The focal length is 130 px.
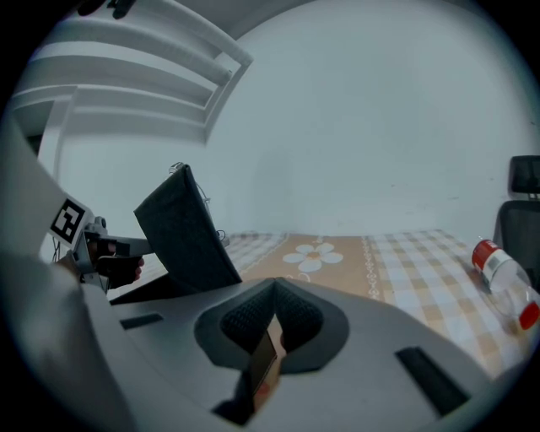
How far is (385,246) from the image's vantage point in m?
0.306

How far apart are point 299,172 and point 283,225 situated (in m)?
0.258

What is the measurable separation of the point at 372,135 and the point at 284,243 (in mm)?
544

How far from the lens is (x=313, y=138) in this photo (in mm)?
463

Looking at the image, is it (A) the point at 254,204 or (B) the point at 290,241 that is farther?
(A) the point at 254,204

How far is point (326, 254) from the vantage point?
0.359 m

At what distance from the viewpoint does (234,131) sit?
0.664 m

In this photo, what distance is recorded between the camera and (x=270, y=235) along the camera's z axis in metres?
0.617

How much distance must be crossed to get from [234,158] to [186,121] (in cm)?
53.5

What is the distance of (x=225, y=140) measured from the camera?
712mm

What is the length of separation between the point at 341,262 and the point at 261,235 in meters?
0.420

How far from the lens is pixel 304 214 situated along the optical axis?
1.800ft

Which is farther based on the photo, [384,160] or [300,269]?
[384,160]

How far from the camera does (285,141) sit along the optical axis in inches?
20.67

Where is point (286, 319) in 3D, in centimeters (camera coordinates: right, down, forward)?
(1.0, 8.3, 8.4)

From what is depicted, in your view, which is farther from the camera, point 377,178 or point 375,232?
point 375,232

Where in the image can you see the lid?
(182,233)

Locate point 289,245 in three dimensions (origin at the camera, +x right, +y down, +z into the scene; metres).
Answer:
(0.062, 0.119, 0.481)
